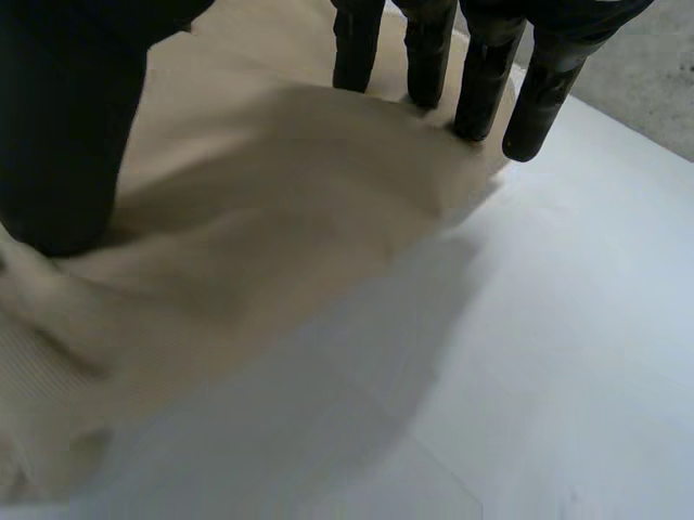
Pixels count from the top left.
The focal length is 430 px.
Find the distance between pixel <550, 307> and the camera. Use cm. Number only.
28.0
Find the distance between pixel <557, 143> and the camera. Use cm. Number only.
42.4
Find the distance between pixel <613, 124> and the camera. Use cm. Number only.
49.1
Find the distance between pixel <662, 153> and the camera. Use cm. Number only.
47.7
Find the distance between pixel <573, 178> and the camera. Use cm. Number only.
38.6
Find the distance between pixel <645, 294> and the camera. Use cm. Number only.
30.7
